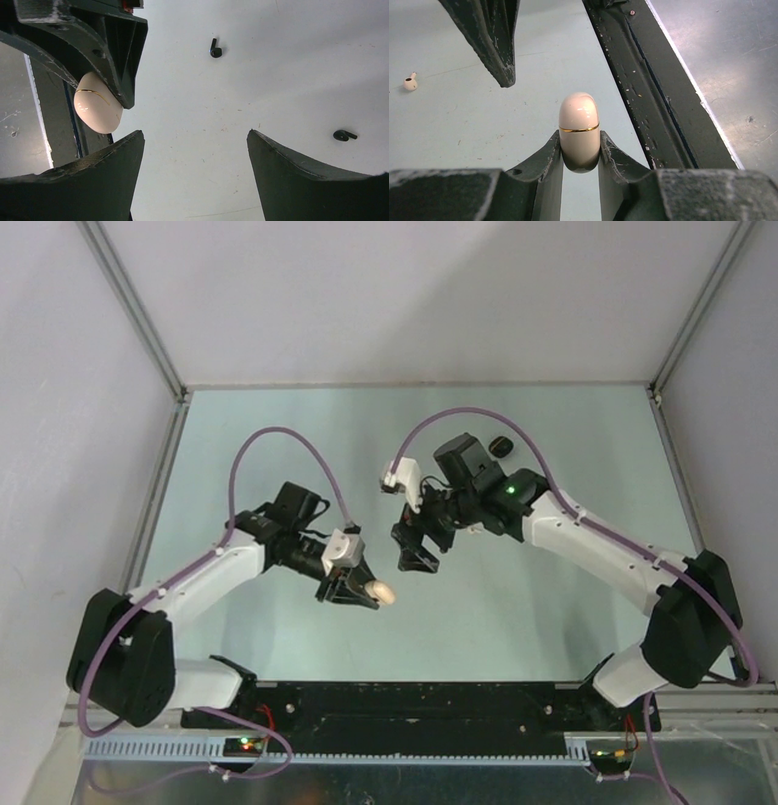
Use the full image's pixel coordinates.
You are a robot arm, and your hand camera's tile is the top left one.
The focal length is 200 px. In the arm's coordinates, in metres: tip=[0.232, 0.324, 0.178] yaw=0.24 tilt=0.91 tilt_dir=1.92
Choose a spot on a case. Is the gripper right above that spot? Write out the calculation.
Case: at (97, 110)
Going straight down, the gripper lands at: (210, 124)
Error right in the image ≈ -0.073 m
Error up in the image ≈ 0.018 m
Image right, in the arm's axes = (cos(yaw), sin(yaw)) = (cos(0.24), sin(0.24)) = (0.971, 0.238)
Image up, in the arm's axes = (-sin(yaw), cos(yaw)) = (-0.238, 0.971)
Move = error right * image right + error up * image up = -0.073 * (0.971, 0.238) + 0.018 * (-0.238, 0.971) = (-0.075, 0.000) m
Goal = tip + move = (0.232, 0.324) + (-0.075, 0.000) = (0.157, 0.324) m
Distance to move = sqrt((-0.075)^2 + 0.000^2) = 0.075 m
Lined up (within 0.02 m)? 0.075 >= 0.02, so no
